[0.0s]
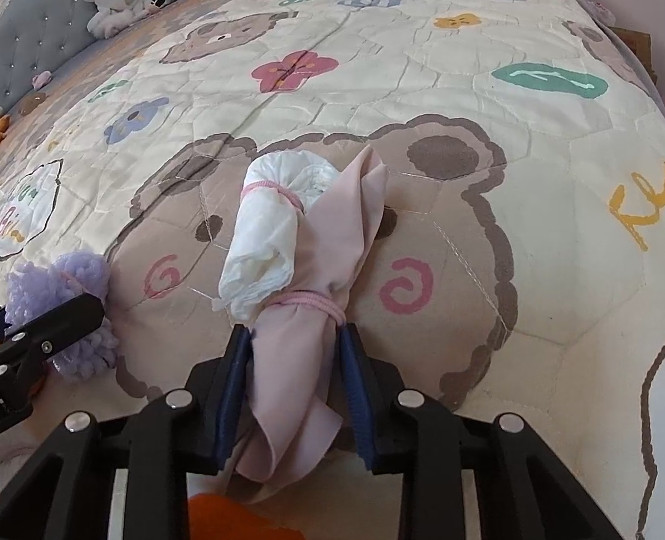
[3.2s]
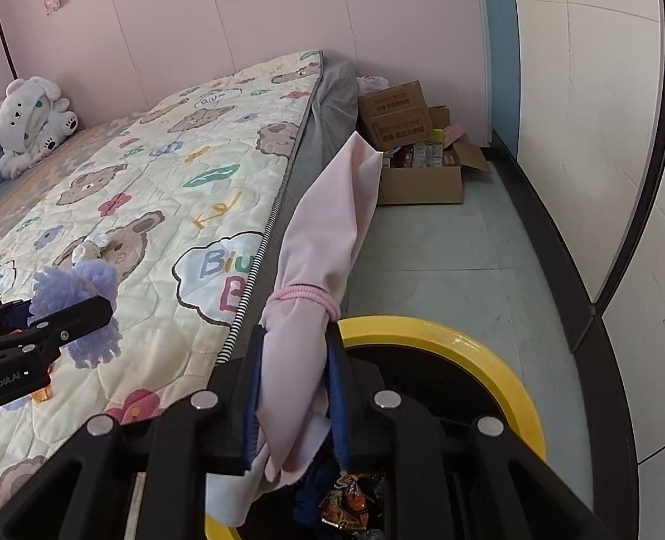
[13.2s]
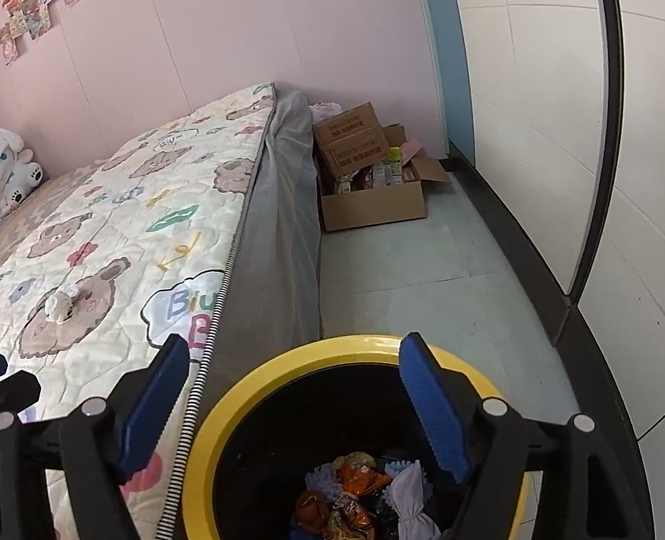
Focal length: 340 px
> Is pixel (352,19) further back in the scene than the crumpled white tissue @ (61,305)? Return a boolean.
True
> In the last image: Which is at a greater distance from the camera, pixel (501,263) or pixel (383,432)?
pixel (501,263)
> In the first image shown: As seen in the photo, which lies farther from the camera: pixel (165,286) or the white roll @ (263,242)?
pixel (165,286)
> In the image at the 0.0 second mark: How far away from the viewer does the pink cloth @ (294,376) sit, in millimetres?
99
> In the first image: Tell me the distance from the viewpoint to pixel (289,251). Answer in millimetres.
112
